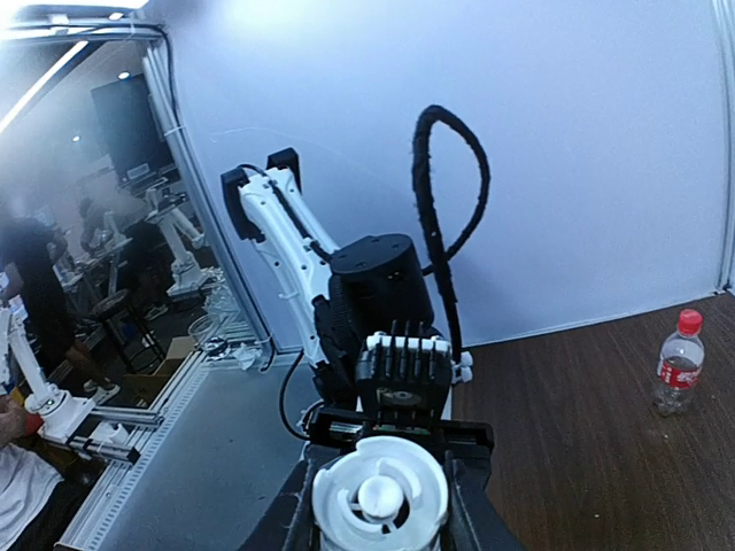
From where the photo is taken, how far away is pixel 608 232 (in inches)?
23.86

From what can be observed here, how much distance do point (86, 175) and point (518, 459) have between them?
14.171ft

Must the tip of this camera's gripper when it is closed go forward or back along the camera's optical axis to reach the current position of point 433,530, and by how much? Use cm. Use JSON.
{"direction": "back", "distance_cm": 2.1}

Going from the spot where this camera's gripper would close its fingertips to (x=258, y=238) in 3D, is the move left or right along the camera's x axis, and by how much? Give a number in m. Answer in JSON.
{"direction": "left", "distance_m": 0.143}

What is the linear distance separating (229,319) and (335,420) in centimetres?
89.3

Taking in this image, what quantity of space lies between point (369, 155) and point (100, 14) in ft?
1.65

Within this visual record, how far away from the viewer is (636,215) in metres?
0.58

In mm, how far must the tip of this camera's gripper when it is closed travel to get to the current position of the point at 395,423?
95

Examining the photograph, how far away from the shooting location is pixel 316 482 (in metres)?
0.08

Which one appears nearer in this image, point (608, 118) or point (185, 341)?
point (608, 118)

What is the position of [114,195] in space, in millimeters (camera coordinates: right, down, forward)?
(-2513, -751, 3163)

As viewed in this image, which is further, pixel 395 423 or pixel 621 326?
pixel 621 326

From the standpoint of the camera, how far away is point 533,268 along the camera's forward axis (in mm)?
659

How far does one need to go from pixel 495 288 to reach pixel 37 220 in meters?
3.41

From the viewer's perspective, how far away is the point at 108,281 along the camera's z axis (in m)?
2.91

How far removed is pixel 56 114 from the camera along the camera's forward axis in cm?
300.4

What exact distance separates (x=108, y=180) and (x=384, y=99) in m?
3.74

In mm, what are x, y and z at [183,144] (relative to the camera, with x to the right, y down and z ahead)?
(-353, -240, 640)

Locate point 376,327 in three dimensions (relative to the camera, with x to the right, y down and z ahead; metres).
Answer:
(0.002, 0.034, 0.240)

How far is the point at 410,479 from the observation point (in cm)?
7.9

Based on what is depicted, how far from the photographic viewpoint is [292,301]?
1.646 ft

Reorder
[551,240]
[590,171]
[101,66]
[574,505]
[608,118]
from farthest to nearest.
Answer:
[101,66] → [551,240] → [590,171] → [608,118] → [574,505]

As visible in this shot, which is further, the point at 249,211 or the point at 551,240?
the point at 551,240

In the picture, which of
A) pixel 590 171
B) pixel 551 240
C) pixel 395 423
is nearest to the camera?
pixel 395 423

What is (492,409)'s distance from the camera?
549 mm

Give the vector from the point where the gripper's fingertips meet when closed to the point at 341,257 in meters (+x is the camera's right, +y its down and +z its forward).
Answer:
(-0.023, -0.065, 0.169)

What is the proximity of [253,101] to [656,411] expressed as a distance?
791mm
